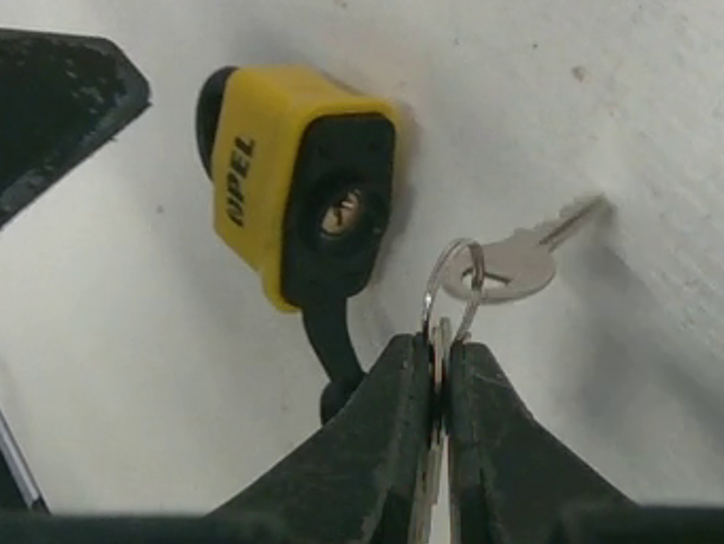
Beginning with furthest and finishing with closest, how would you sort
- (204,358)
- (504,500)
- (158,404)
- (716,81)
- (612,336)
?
1. (158,404)
2. (204,358)
3. (612,336)
4. (716,81)
5. (504,500)

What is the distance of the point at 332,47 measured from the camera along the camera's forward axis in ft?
0.727

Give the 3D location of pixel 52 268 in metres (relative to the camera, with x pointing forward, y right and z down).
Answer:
(0.341, -0.109, -0.001)

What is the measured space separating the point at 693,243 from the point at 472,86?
5.9 cm

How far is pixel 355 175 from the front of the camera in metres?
0.198

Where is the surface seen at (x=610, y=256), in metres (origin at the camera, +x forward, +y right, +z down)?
(0.172, 0.048, -0.003)

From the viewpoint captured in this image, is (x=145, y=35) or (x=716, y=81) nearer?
(x=716, y=81)

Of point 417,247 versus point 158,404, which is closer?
point 417,247

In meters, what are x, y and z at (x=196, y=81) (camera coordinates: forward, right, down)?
(0.264, -0.046, -0.054)

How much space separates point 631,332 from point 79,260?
215 mm

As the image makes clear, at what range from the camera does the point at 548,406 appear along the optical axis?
187 millimetres

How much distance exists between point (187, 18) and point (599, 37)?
0.444 ft

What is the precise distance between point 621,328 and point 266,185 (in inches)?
3.14

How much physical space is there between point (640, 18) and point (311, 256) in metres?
0.085

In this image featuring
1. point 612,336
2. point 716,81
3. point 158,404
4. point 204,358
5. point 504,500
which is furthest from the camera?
point 158,404

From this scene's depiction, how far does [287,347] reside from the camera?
0.813ft

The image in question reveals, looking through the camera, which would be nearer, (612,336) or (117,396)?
(612,336)

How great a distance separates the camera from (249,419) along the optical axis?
266mm

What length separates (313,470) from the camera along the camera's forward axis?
91 mm

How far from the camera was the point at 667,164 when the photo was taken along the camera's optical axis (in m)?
0.161

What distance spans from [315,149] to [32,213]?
0.190m

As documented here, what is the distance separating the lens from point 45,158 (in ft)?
0.503

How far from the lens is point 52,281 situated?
0.342 m
